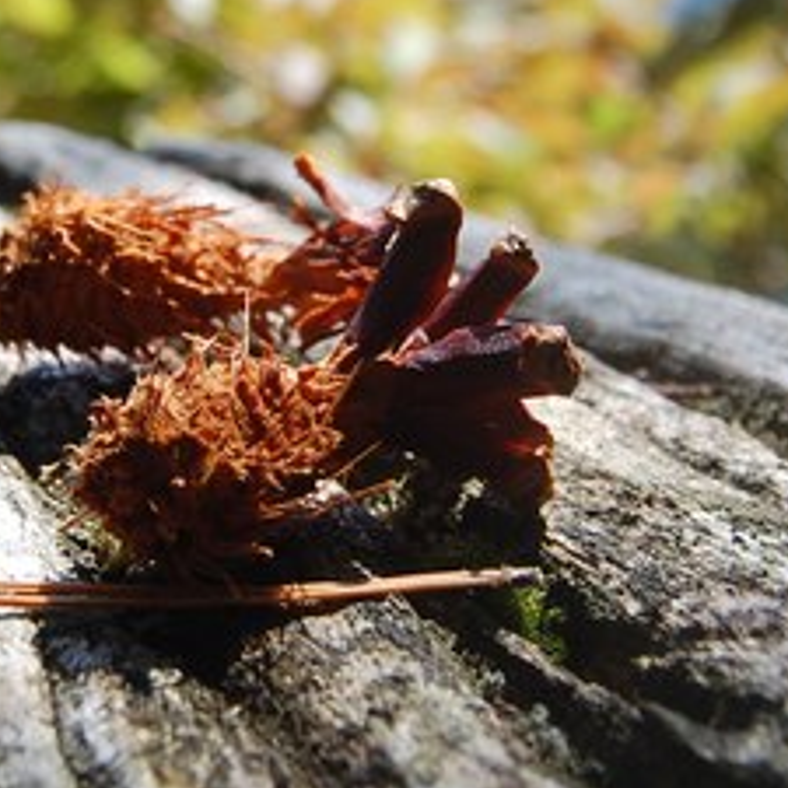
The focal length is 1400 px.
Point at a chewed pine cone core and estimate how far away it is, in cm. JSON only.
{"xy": [208, 457], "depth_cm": 12.7}
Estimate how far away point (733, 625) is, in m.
0.125
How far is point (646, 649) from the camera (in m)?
0.126
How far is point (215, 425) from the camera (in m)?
0.129
